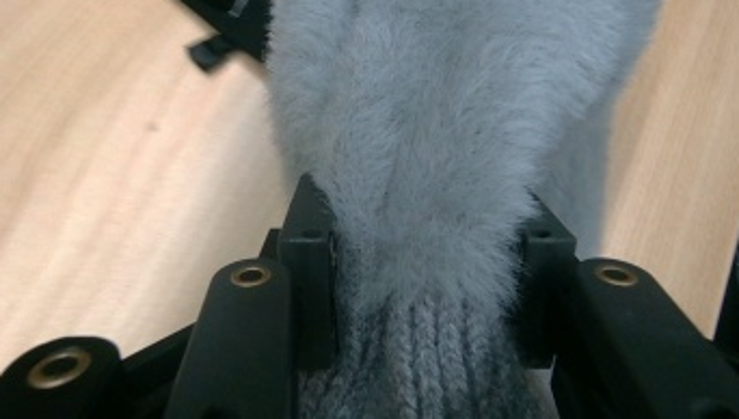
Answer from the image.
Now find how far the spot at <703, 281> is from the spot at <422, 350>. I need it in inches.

Around 6.4 inches, point to point.

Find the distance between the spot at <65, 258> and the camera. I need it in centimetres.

Close to 16.8 centimetres.

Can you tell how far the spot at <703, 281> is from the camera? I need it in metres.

I'd estimate 0.188 metres.

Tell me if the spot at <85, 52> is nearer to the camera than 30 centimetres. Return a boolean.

True

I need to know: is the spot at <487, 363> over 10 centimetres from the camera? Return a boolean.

False

